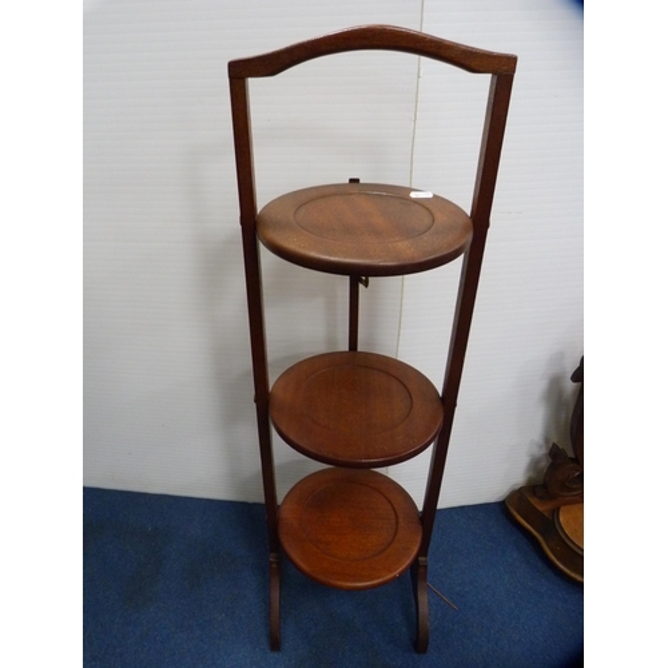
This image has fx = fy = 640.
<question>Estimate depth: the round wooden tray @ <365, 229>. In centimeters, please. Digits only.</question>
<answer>77.6</answer>
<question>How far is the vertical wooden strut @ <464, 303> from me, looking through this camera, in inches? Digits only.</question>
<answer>33.4</answer>
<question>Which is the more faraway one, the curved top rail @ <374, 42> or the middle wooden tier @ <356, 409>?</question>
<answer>middle wooden tier</answer>
